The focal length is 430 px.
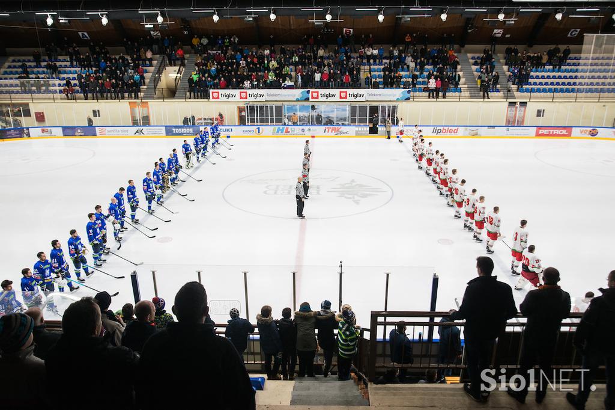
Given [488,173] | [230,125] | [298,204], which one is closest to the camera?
[298,204]

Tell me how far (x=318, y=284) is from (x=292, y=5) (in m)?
22.2

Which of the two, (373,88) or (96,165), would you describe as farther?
(373,88)

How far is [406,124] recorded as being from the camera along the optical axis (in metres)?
27.0

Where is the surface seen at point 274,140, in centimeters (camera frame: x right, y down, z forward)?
(-193, -374, 2494)

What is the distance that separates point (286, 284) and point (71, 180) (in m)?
13.2

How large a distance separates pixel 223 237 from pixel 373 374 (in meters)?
7.32

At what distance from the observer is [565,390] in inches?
132

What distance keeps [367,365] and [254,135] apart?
74.0 ft

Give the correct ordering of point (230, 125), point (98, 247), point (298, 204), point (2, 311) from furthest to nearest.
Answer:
point (230, 125)
point (298, 204)
point (98, 247)
point (2, 311)

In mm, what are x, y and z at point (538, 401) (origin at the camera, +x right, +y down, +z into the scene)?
(1669, 1417, 3111)

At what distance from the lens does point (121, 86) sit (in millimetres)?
28656

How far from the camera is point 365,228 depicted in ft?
37.0

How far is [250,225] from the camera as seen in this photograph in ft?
37.8

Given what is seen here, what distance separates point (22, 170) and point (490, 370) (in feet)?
65.6

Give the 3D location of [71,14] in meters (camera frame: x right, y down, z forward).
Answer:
(-13.40, -10.78, 24.41)

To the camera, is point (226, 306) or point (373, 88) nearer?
point (226, 306)

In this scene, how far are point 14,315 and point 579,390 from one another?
3548 millimetres

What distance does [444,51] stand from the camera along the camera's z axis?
30.1 meters

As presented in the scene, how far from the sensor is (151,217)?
485 inches

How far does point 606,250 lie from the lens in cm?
980

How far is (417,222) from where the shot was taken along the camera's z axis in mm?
11695

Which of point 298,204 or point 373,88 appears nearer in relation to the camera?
point 298,204
